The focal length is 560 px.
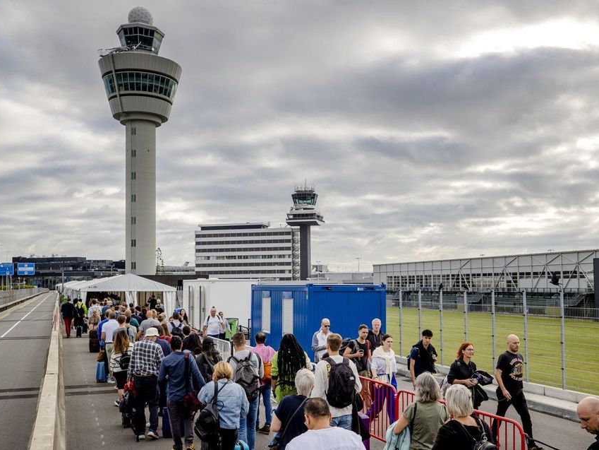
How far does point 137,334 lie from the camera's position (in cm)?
1290

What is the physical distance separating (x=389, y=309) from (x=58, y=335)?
37.5 meters

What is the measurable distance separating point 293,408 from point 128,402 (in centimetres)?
583

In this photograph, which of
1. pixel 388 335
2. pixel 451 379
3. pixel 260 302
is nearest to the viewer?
pixel 451 379

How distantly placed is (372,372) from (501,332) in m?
22.6

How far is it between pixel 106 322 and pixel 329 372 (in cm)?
1012

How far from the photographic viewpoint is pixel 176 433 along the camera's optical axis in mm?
8820

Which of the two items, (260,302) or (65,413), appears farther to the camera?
(260,302)

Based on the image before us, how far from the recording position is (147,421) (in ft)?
38.0

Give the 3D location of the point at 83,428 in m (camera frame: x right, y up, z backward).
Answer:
(-4.17, -3.93, -10.86)

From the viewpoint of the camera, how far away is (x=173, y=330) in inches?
632

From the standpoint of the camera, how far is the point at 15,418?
1217 cm

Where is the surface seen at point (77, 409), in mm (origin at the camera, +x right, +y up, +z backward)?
(-4918, -4091, -12483)

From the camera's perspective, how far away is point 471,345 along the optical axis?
901cm

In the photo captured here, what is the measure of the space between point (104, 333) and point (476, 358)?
1389cm

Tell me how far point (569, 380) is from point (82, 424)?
43.9 feet

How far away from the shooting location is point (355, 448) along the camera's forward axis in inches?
170

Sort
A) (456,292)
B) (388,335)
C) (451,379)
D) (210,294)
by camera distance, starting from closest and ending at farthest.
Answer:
(451,379), (388,335), (210,294), (456,292)

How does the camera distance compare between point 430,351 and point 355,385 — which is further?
point 430,351

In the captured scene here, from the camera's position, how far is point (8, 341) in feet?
95.8

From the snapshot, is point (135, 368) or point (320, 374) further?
point (135, 368)

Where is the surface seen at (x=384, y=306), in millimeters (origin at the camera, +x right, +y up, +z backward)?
(2432, -2335, -16223)

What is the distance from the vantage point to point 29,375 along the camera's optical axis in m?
18.2
